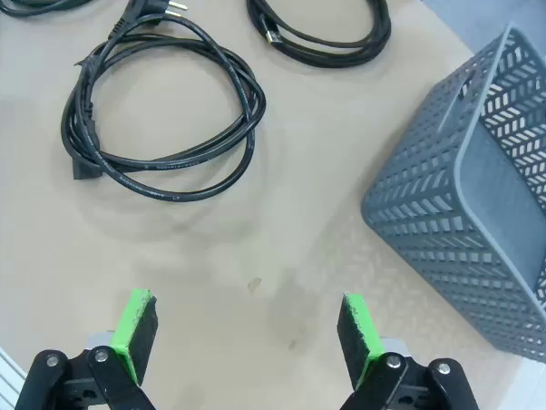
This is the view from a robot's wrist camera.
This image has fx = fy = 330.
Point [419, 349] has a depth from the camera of 0.278 meters.
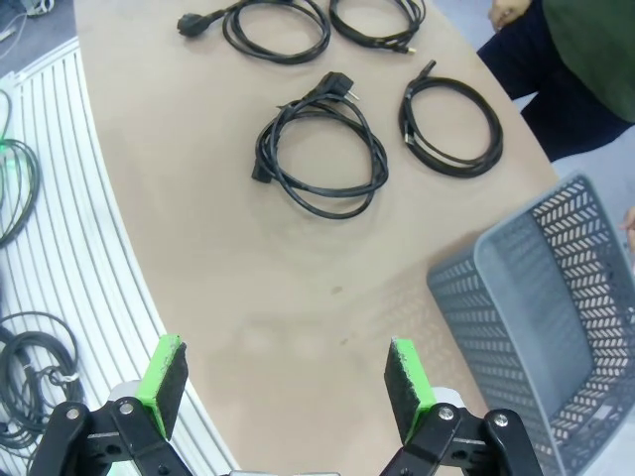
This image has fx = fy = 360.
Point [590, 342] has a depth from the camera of 0.419 meters.
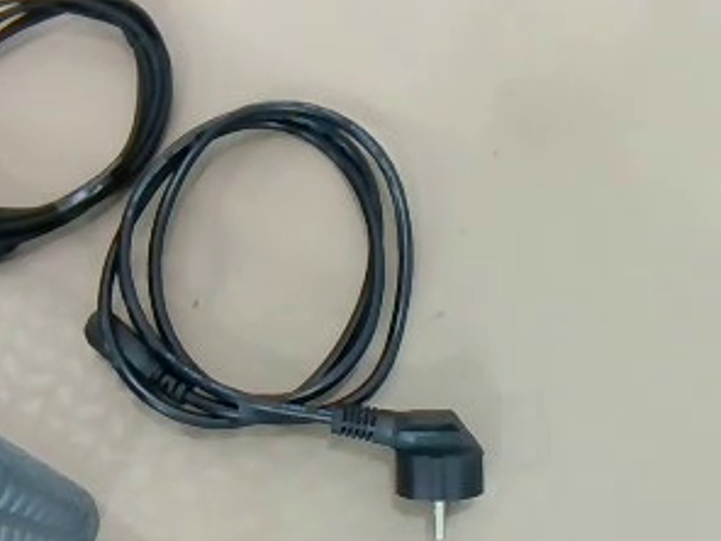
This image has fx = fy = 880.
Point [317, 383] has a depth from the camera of 0.389 meters.
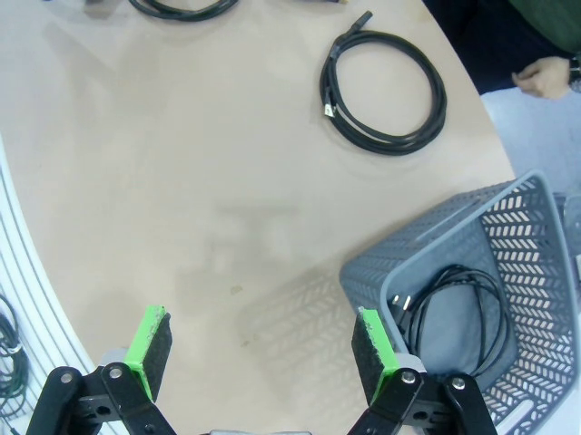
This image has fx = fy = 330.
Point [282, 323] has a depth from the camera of 0.337 meters.
